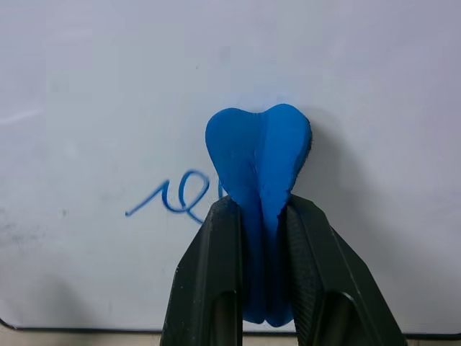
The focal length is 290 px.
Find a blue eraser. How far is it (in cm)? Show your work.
Location: (258, 151)
Endpoints: (256, 113), (274, 326)
Span in pixels = √((274 − 256)² + (326 − 113)²) = 214 px
Real span ≈ 6.6 cm
Depth = focal length × real span / span in pixels = 290 × 6.6 / 214 = 8.9 cm
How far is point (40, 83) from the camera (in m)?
0.115
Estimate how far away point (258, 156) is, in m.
0.091
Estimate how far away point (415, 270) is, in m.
0.128
